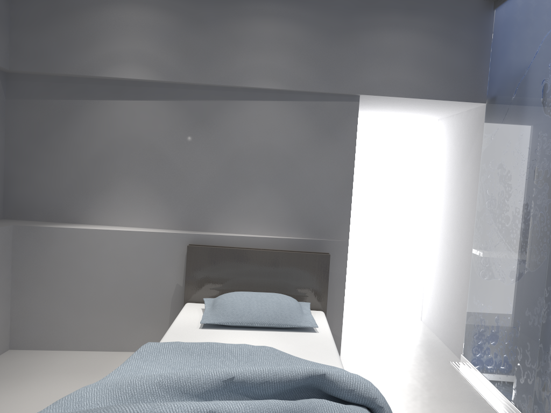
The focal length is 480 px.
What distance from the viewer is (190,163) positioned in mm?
3601

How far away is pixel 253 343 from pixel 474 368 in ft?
5.90

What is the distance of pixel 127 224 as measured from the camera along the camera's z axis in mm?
3632

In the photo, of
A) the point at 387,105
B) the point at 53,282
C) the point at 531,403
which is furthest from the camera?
the point at 387,105

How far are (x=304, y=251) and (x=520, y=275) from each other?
141cm

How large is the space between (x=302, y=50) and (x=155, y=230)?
5.61 ft

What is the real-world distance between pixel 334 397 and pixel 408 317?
3.10 meters

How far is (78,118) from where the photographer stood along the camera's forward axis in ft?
11.7

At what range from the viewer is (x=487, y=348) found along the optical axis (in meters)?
3.28

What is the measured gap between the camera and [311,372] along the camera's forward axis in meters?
1.92

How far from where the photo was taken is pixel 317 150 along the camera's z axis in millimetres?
3595

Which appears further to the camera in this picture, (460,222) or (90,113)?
(460,222)

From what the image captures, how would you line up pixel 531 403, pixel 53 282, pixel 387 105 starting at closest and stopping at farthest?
pixel 531 403
pixel 53 282
pixel 387 105

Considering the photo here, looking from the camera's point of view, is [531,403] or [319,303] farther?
[319,303]

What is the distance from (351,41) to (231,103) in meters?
0.99

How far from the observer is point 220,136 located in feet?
11.8

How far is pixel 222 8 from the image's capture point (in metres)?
3.46

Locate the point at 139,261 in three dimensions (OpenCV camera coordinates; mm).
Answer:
(-989, 398, 3473)

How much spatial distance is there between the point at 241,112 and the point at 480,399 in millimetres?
2565

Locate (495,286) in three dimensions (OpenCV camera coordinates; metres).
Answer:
(1.49, 0.54, 3.22)

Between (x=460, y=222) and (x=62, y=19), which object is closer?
(x=62, y=19)

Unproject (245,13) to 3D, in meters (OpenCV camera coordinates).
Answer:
(-0.22, -1.40, 3.46)

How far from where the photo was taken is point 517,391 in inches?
113
